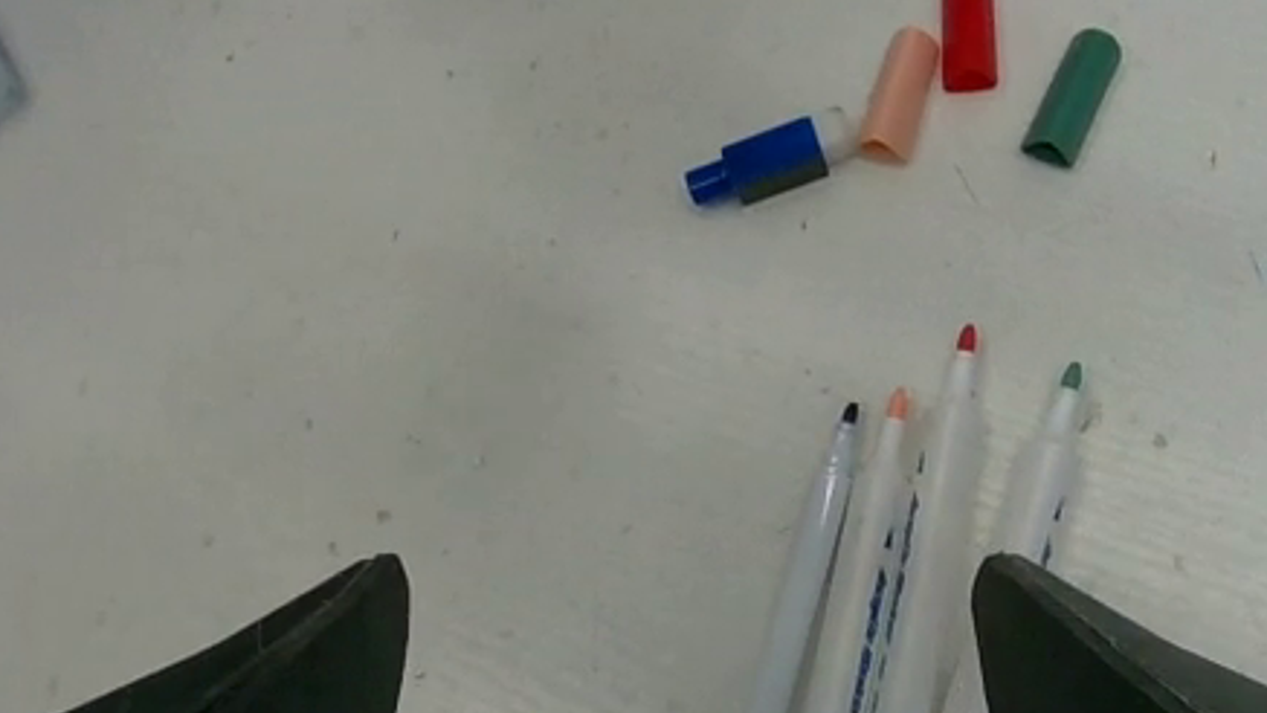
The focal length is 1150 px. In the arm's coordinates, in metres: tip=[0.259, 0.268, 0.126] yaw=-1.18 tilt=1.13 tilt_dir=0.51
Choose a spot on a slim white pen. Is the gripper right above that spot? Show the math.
Slim white pen: pixel (937, 572)
Spot straight below the gripper: (816, 596)
Offset right in the picture ~ 0.027 m
Offset up in the picture ~ 0.004 m
Picture right, in the arm's axes = (cos(yaw), sin(yaw)) = (cos(-1.18), sin(-1.18)) = (0.381, -0.925)
Picture up, in the arm's axes = (-sin(yaw), cos(yaw)) = (0.925, 0.381)
Move = offset right * picture right + offset up * picture up = 0.027 * (0.381, -0.925) + 0.004 * (0.925, 0.381) = (0.014, -0.023) m
Target = tip + move = (0.259, 0.268) + (0.014, -0.023) = (0.273, 0.245) m
Distance to move = sqrt(0.014**2 + (-0.023)**2) = 0.027 m
Lined up (within 0.02 m)? 0.027 >= 0.02, so no
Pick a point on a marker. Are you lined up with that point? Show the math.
Marker: pixel (813, 543)
Spot straight below the gripper: (816, 596)
Offset right in the picture ~ -0.001 m
Offset up in the picture ~ 0.011 m
Picture right, in the arm's axes = (cos(yaw), sin(yaw)) = (cos(-1.18), sin(-1.18)) = (0.381, -0.925)
Picture up, in the arm's axes = (-sin(yaw), cos(yaw)) = (0.925, 0.381)
Move = offset right * picture right + offset up * picture up = -0.001 * (0.381, -0.925) + 0.011 * (0.925, 0.381) = (0.010, 0.005) m
Target = tip + move = (0.259, 0.268) + (0.010, 0.005) = (0.269, 0.273) m
Distance to move = sqrt(0.010**2 + 0.005**2) = 0.011 m
Lined up (within 0.02 m)? 0.011 < 0.02, so yes
